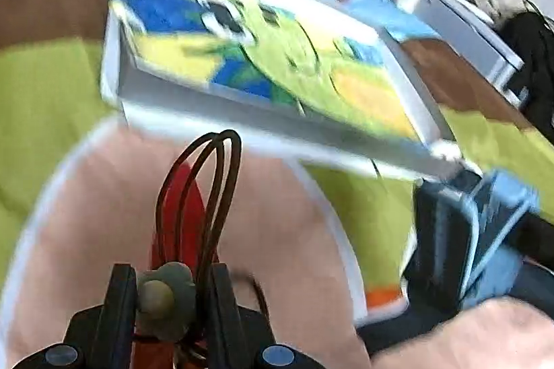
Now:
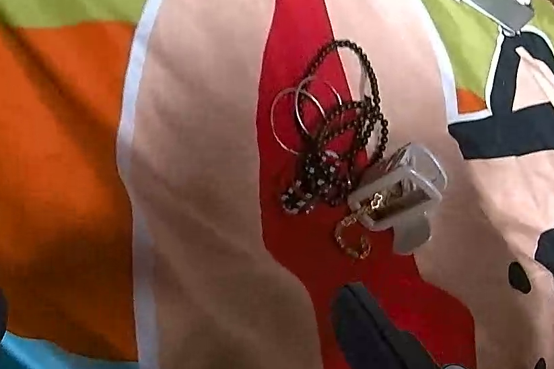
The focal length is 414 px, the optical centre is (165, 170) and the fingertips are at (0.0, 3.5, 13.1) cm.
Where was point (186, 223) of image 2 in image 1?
out of view
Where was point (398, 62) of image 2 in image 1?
[296, 281]
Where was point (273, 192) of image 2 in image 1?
out of view
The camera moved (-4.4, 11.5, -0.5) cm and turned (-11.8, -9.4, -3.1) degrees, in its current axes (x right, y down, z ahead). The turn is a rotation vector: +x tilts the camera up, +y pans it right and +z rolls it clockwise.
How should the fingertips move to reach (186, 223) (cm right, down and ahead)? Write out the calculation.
Match in image 1: out of view, so can't triangulate
Estimated depth ~ 19.4 cm
Right of the camera = (x - centre x) * depth / focal length = (186 - 165) * 19.4 / 414 = 1.0 cm
Down from the camera = (y - centre y) * depth / focal length = (223 - 170) * 19.4 / 414 = 2.5 cm
From the fingertips = (right, down, depth) - fingertips = (1.0, 2.5, 19.4) - (0.0, 3.5, 13.1) = (1.0, -1.0, 6.3) cm
Would the fingertips close on that exact spot? no
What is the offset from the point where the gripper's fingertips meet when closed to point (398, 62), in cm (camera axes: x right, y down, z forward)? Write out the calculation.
Match in image 1: (296, 281)
Lens distortion: too large to triangulate
Estimated depth ~ 28.4 cm
Right of the camera ~ 18.5 cm
Down from the camera ~ -8.6 cm
From the fingertips = (right, down, depth) - fingertips = (18.5, -8.6, 28.4) - (0.0, 3.5, 13.1) = (18.5, -12.1, 15.3) cm
Would the fingertips close on that exact spot? no
